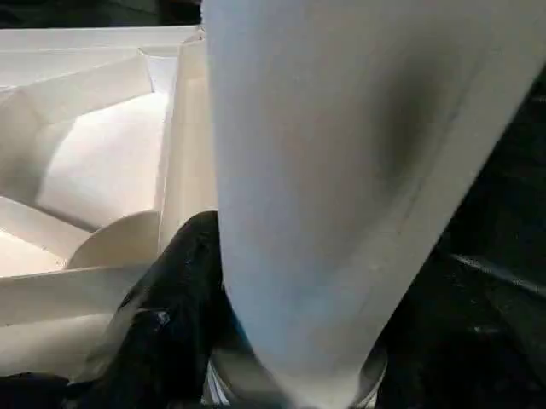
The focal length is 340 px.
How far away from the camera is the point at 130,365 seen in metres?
0.053

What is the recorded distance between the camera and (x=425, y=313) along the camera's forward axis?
2.55 inches

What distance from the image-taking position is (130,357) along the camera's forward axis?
0.177 feet

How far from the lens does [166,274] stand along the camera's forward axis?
7.0 centimetres

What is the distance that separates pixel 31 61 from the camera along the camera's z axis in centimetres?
31.4

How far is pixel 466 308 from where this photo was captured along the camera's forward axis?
62mm

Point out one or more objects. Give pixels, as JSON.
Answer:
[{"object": "leg", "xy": [340, 170]}]

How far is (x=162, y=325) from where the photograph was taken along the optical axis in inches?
2.33
